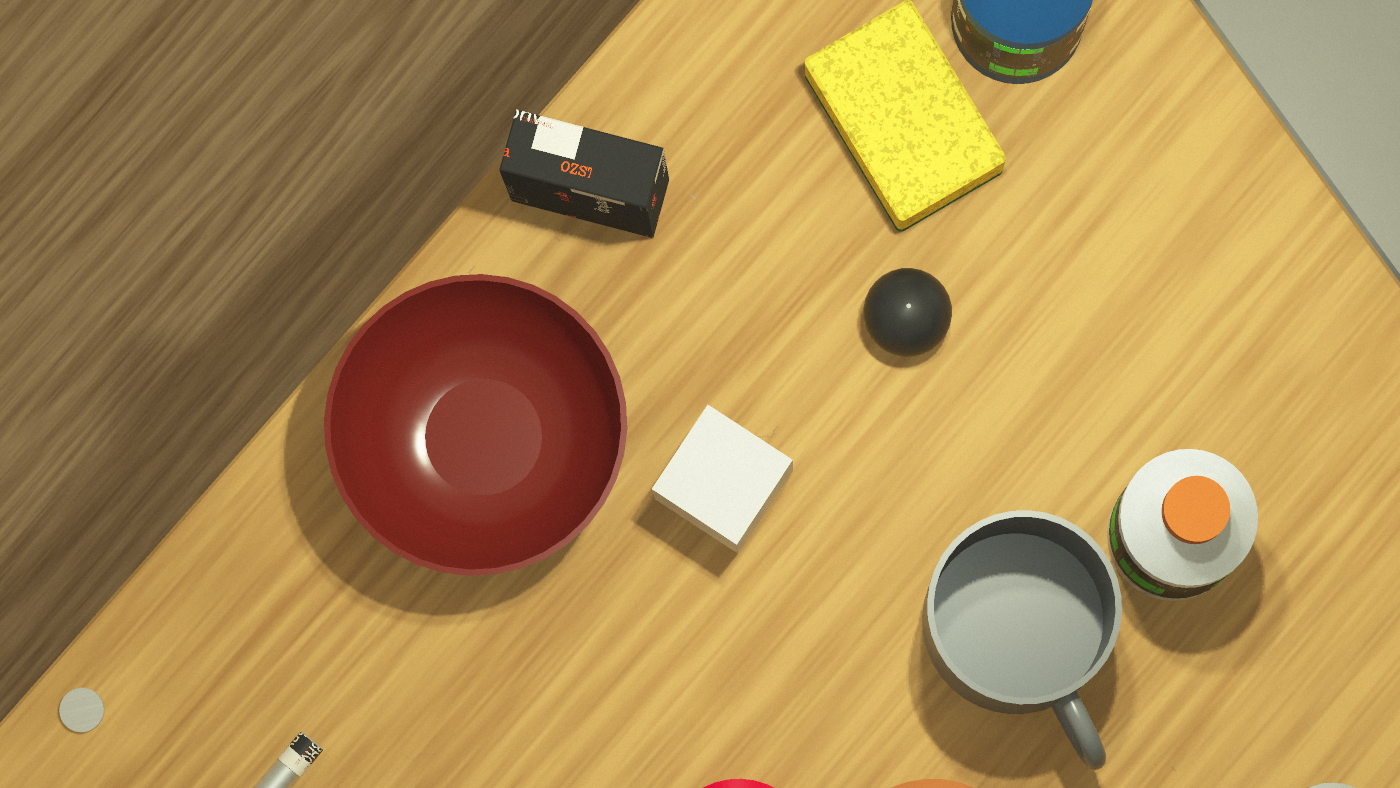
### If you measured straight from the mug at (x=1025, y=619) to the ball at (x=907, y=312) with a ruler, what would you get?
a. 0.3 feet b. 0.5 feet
b

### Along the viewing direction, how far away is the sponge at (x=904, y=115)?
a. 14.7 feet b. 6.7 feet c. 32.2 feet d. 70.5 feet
b

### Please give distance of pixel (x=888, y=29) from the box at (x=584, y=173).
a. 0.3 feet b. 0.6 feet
b

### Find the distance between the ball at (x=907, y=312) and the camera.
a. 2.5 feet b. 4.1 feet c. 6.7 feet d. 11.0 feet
c

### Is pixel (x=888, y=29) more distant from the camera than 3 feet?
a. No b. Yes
b

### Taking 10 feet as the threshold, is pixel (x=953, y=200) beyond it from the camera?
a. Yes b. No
b

